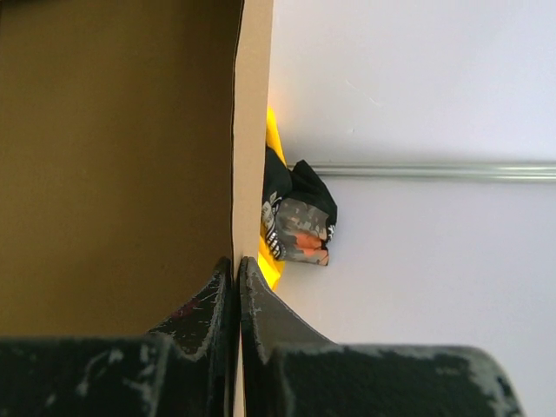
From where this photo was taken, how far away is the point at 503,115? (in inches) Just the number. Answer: 29.1
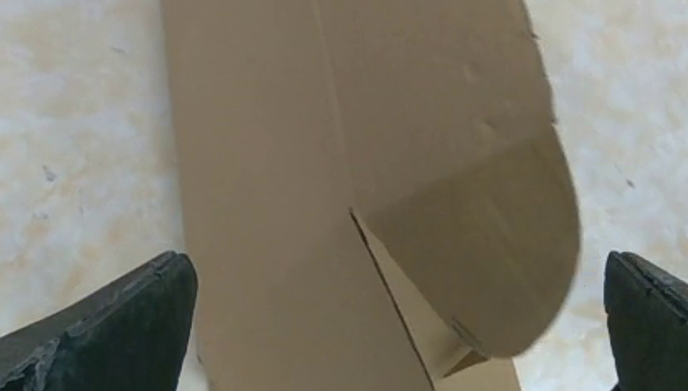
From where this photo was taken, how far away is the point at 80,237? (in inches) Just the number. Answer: 15.9
